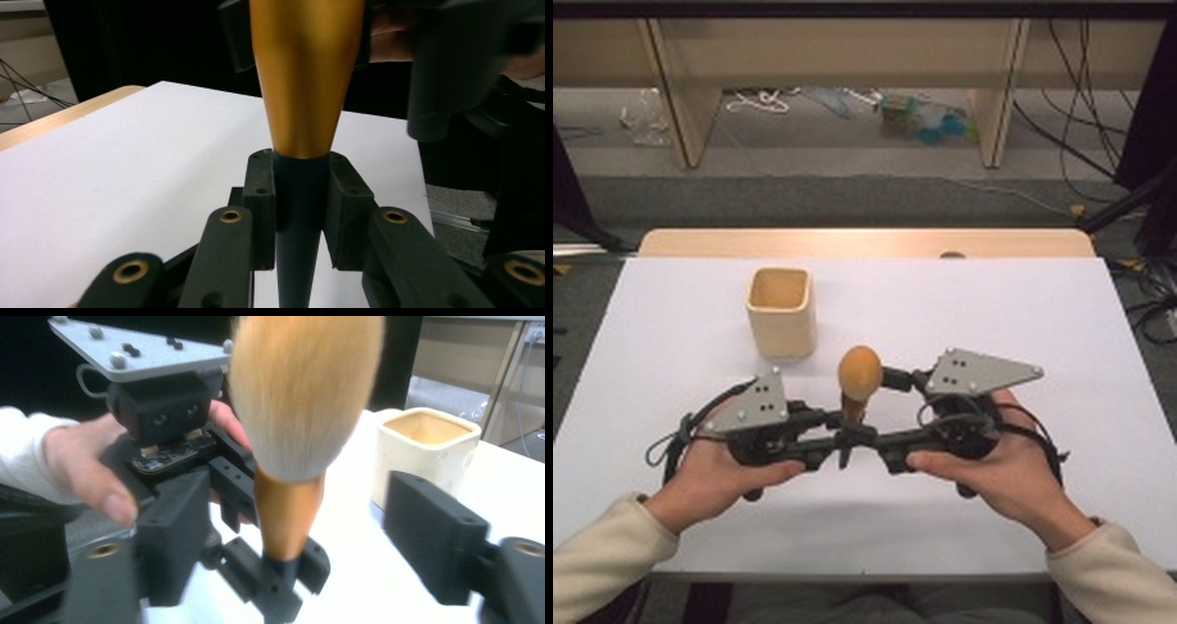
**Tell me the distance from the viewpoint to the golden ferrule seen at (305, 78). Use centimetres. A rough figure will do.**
I'd say 6 cm.

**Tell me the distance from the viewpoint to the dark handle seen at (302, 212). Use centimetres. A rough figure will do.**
I'd say 9 cm.

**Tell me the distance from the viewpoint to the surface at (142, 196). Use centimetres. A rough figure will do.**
I'd say 29 cm.

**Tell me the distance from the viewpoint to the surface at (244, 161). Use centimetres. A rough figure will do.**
I'd say 36 cm.

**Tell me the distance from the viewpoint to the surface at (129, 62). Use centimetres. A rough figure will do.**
I'd say 129 cm.

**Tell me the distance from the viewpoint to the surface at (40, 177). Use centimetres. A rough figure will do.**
I'd say 31 cm.

